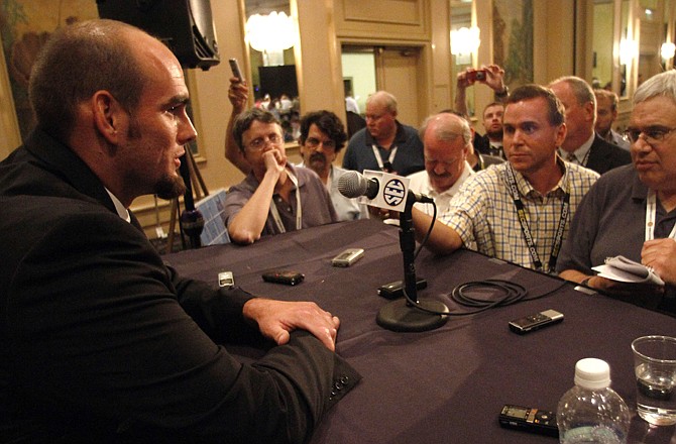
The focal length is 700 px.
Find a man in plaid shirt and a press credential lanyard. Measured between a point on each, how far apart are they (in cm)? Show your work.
Man in plaid shirt: at (518, 190), depth ≈ 246.1 cm
Press credential lanyard: at (528, 229), depth ≈ 242.3 cm
Offset in the image plane ≈ 14.0 cm
Depth offset = 246.1 − 242.3 = 3.8 cm
Straight-line distance = √(offset in the image plane² + depth offset²) = √(14.0² + 3.8²) = 14.5 cm
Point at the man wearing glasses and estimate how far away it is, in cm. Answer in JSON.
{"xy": [271, 185], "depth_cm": 280.7}
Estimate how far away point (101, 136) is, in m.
1.511
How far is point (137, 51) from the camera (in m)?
1.522
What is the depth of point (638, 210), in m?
2.079
